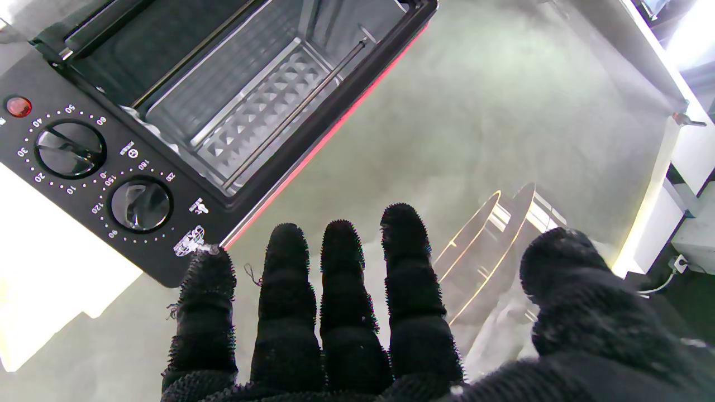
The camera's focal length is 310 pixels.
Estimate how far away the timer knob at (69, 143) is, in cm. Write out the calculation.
True size ≈ 3.8 cm
Endpoints: (65, 121), (76, 179)
Size in the image = sqrt((76 - 65)^2 + (179 - 121)^2) = 59 px
Depth = focal length * true size / size in the image = 310 * 3.8 / 59 = 20.0 cm
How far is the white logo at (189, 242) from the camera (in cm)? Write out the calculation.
True size ≈ 2.5 cm
Endpoints: (176, 255), (204, 230)
Size in the image = sqrt((204 - 176)^2 + (255 - 230)^2) = 38 px
Depth = focal length * true size / size in the image = 310 * 2.5 / 38 = 20.4 cm
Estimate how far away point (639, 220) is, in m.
0.94
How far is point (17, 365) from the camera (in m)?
0.46
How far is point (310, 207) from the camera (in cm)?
64.3
